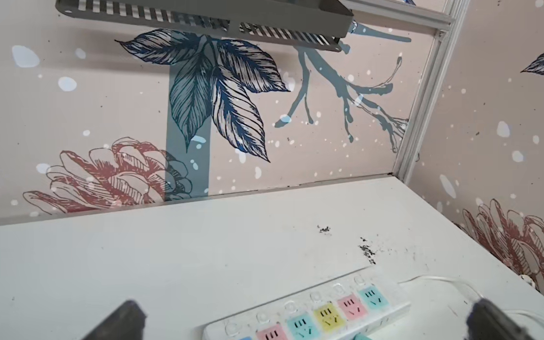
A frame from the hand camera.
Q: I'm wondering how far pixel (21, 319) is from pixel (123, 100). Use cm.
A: 31.6
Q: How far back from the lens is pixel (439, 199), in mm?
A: 863
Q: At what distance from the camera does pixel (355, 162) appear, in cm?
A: 89.1
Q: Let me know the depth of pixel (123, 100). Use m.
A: 0.590
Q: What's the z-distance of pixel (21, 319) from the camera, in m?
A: 0.445
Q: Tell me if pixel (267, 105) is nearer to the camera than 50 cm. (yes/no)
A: No
